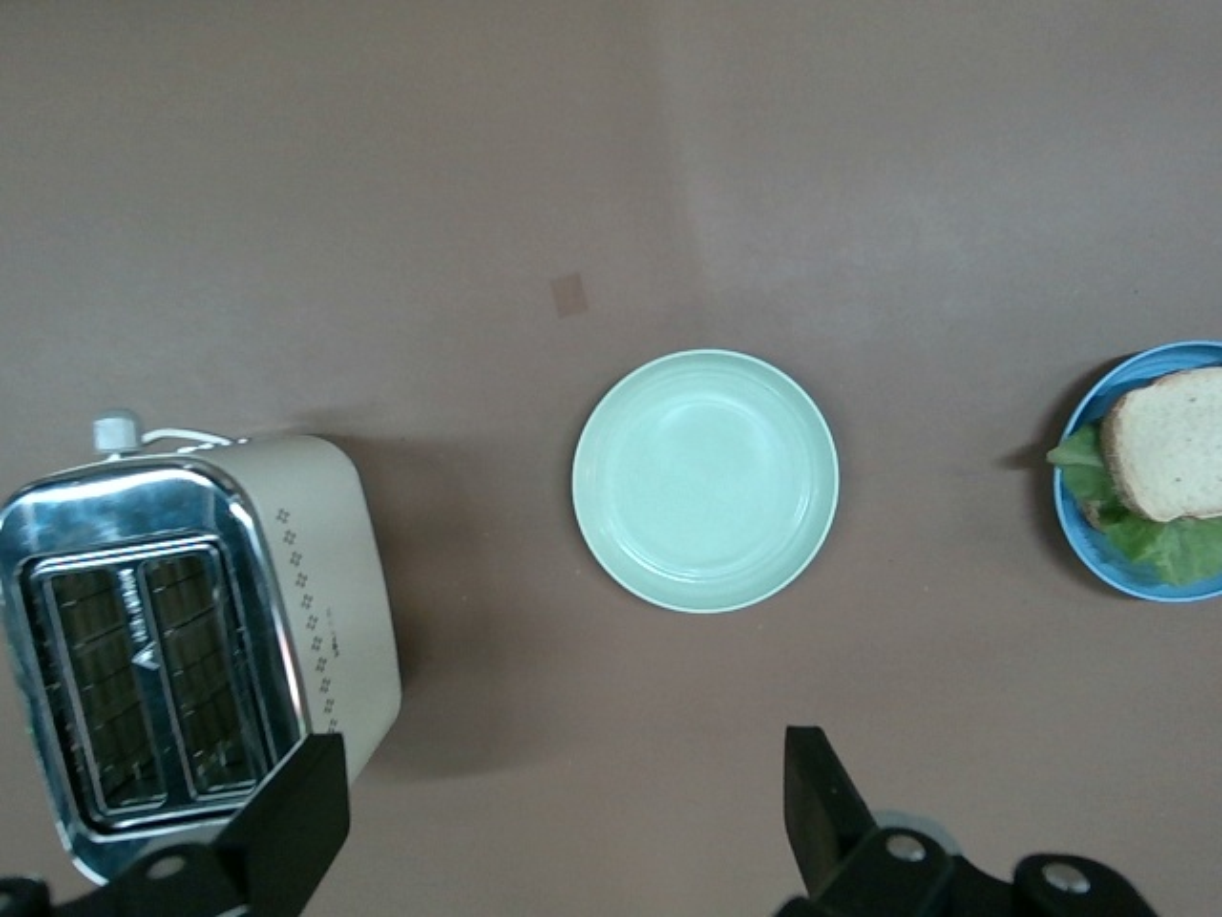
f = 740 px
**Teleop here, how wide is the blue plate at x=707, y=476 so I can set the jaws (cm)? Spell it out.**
twenty centimetres

